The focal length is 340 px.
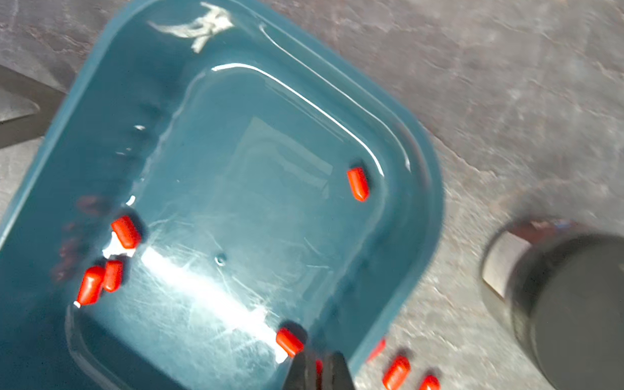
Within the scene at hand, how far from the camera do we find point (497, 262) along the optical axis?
0.179 m

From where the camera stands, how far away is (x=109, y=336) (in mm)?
224

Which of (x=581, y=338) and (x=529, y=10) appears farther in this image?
(x=529, y=10)

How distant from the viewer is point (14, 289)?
0.178 m

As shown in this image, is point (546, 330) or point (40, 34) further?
point (40, 34)

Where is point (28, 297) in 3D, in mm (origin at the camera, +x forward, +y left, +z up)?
(192, 158, -53)

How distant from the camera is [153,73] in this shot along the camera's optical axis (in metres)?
0.179

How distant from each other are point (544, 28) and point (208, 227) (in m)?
0.219

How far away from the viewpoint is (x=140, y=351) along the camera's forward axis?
22.4 centimetres

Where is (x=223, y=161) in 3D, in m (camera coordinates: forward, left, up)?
(0.206, 0.054, 0.019)

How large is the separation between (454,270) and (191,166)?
0.552 ft

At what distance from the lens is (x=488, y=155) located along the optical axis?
0.192m

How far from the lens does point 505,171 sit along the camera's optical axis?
19.2 cm

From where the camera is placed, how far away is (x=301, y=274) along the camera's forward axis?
208 mm

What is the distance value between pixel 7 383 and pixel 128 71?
0.170 m

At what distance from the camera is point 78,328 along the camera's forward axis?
22.4 centimetres

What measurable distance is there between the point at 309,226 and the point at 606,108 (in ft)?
0.575

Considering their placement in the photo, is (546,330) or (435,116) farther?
(435,116)

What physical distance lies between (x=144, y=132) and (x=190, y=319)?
0.367 feet

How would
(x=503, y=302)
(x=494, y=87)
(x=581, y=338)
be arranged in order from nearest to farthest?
(x=581, y=338) < (x=503, y=302) < (x=494, y=87)

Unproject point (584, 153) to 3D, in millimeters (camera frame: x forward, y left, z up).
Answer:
(187, -151, 22)

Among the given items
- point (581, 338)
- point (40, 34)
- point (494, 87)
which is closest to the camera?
point (581, 338)

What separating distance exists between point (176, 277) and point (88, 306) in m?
0.063
